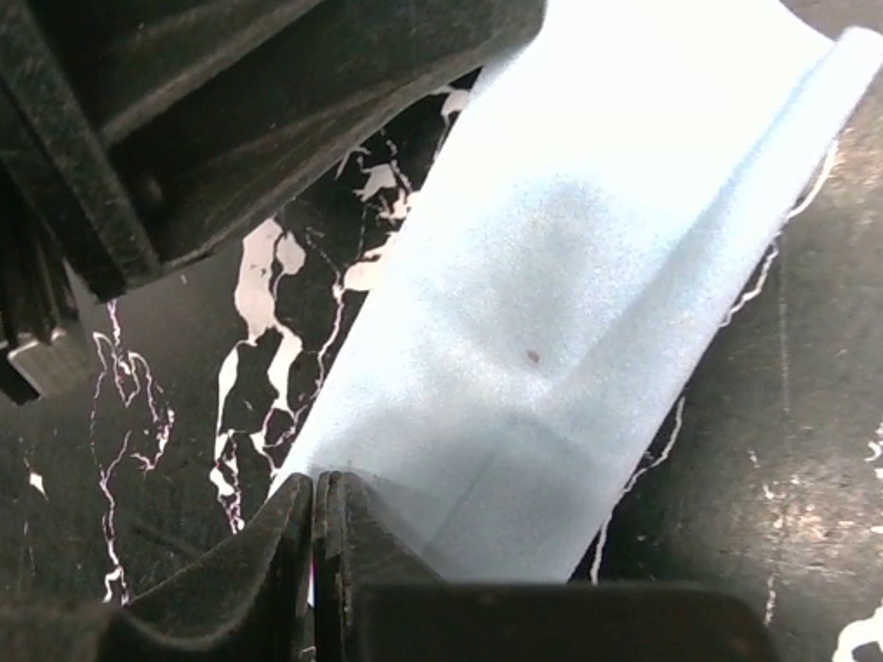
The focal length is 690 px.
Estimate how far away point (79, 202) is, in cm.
8.0
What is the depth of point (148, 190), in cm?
9.6
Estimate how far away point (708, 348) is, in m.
0.115
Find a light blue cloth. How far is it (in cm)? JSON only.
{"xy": [623, 165], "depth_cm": 11.3}
